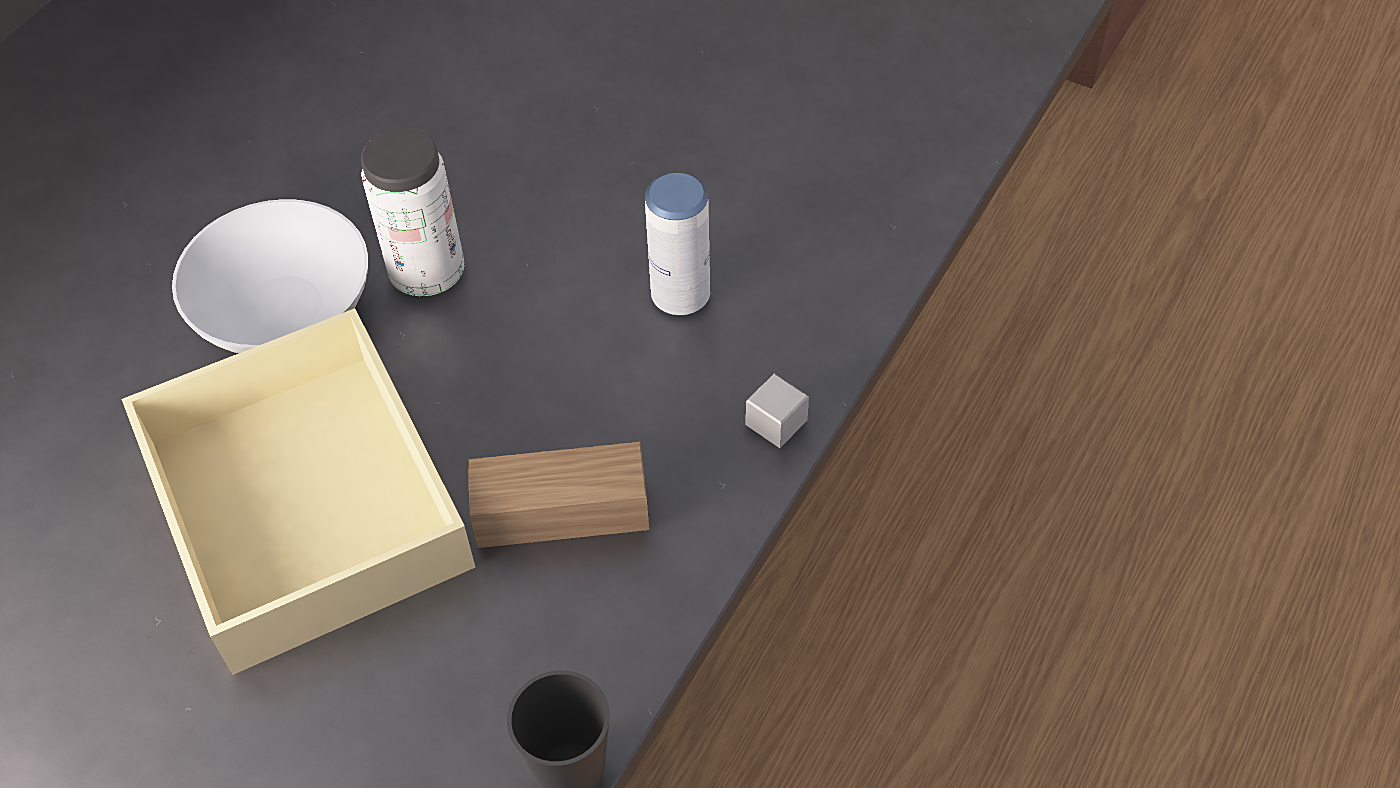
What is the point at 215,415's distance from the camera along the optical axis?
134.4 cm

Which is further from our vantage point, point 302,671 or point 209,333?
point 209,333

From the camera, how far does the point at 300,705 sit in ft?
3.916

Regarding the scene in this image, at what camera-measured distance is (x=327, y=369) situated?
4.490 ft

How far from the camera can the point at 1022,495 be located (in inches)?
78.94

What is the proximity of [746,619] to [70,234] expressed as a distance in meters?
0.882

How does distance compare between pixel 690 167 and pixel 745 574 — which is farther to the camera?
pixel 690 167

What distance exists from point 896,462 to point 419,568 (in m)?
0.941

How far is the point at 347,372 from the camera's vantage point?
1374mm

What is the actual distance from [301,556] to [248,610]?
0.059 meters

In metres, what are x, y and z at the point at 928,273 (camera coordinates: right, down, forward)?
(0.207, -0.109, 1.432)

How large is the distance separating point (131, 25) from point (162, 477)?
61.2 cm

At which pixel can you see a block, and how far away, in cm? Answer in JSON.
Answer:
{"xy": [557, 494], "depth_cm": 123.9}

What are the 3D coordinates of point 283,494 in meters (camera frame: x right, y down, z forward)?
(-0.343, 0.083, 1.301)

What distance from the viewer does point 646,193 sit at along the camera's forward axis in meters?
1.317

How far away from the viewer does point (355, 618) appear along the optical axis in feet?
4.045

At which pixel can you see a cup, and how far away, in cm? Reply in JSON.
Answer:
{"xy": [561, 729], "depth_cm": 115.2}

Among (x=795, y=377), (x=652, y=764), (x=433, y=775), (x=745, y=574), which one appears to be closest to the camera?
(x=433, y=775)

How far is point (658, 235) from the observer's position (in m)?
1.325
